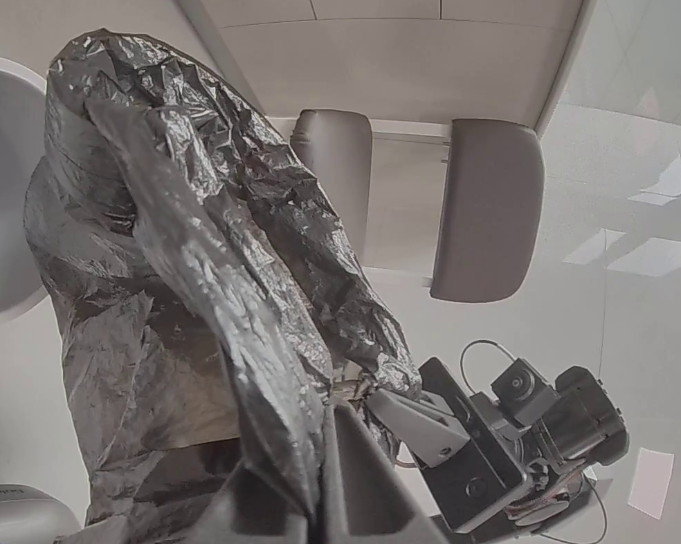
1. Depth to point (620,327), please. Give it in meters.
Point (620,327) sits about 1.019 m away.
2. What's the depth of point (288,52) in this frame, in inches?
25.3 in, roughly.
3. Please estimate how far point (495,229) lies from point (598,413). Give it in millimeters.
Close to 533 mm.
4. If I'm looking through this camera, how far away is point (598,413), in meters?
The camera is 0.220 m from point (598,413).
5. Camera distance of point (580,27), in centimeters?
Close to 41.7 cm.
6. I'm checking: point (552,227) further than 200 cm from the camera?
no
